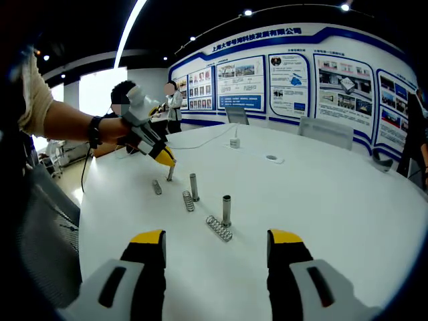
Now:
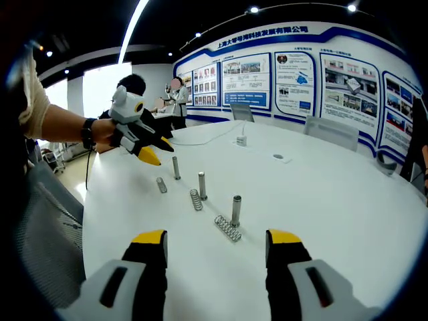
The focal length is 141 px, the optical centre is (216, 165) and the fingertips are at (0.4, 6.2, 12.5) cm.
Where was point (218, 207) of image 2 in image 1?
[209, 208]
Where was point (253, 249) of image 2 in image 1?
[244, 248]
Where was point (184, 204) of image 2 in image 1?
[178, 205]
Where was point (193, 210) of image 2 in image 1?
[186, 211]
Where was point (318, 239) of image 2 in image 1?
[313, 237]
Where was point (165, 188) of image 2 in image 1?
[160, 190]
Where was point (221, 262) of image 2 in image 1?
[213, 261]
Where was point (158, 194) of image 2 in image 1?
[153, 196]
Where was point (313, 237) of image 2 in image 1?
[310, 236]
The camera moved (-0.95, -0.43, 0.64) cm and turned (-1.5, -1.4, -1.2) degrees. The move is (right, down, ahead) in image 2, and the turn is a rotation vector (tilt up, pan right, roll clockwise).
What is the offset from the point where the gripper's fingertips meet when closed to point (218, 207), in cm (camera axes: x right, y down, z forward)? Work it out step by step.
Match in image 1: (209, 208)
Lens distortion: small
With the camera's turn undone = (209, 208) rotated by (1.5, 1.4, 1.2) degrees = (212, 204)
Disparity in x = 212 - 218 = -6 px, too small to triangulate
Depth by eye ≈ 25.2 cm
Right of the camera ≈ 0.3 cm
Down from the camera ≈ 7.8 cm
Offset = (right, down, depth) - fingertips = (0.3, 7.8, 25.2) - (0.4, 6.2, 12.5) = (-0.1, 1.6, 12.7) cm
Is that point where the fingertips would close? no
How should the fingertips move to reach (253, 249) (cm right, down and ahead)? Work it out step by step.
Match in image 1: (244, 248)
Lens distortion: too large to triangulate
Depth by eye ≈ 16.8 cm
Right of the camera ≈ 5.1 cm
Down from the camera ≈ 11.7 cm
Offset = (right, down, depth) - fingertips = (5.1, 11.7, 16.8) - (0.4, 6.2, 12.5) = (4.7, 5.5, 4.3) cm
Is that point where the fingertips would close? no
